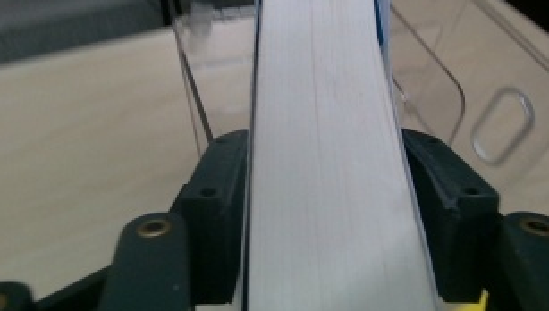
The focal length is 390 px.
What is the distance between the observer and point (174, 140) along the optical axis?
372mm

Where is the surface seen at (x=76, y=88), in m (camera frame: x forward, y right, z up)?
(0.398, -0.202, 0.069)

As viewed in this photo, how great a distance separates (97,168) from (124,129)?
0.154ft

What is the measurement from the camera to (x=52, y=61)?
0.42 metres

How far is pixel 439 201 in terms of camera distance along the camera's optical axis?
0.250 feet

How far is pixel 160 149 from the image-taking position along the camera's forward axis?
365 mm

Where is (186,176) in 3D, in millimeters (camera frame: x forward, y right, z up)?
(352, -78, -18)

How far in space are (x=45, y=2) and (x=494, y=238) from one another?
5.371ft

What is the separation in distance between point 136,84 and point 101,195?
0.428 ft

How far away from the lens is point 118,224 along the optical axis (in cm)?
32.1

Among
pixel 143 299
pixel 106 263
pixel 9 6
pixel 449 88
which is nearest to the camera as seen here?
pixel 143 299

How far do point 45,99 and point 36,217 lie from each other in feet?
0.43

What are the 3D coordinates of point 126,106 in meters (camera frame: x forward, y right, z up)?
(0.390, -0.148, 0.049)

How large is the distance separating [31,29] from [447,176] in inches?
62.98

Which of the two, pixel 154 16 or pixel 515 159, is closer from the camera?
pixel 515 159

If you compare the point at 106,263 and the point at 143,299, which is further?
the point at 106,263

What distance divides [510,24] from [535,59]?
0.249 feet

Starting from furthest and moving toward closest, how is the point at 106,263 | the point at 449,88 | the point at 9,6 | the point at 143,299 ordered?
1. the point at 9,6
2. the point at 449,88
3. the point at 106,263
4. the point at 143,299

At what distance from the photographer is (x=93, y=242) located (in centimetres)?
31.1

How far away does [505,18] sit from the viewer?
1.771 feet

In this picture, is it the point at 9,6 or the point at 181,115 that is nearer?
the point at 181,115

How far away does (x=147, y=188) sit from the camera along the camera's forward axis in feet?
1.12

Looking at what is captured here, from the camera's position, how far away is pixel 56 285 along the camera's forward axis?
0.29 meters
